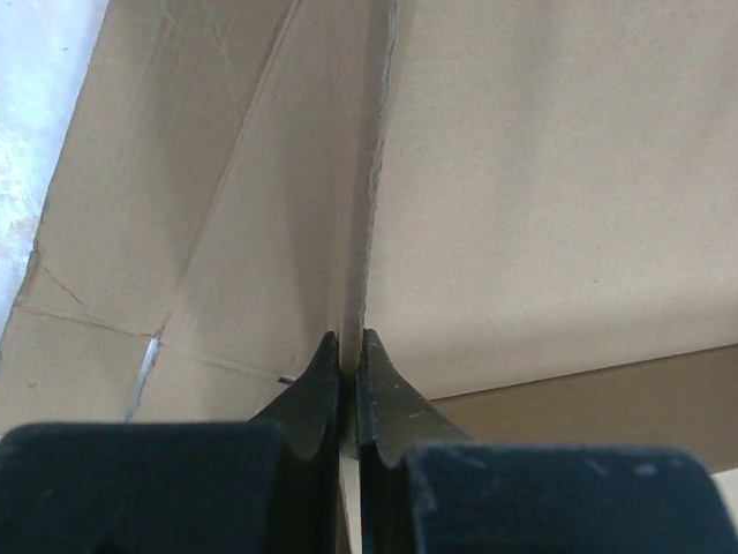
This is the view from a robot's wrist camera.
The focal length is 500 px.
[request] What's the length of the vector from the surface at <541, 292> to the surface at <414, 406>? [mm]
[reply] About 197 mm, straight-line.
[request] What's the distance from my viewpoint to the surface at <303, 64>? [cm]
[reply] The depth is 19.8 cm.
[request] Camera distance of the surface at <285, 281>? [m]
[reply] About 0.230 m from the camera.
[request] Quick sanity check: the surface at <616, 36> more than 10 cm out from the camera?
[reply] yes
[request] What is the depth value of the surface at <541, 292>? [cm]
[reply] It's roughly 26.7 cm from the lens.
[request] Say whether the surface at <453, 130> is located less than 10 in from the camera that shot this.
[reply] yes
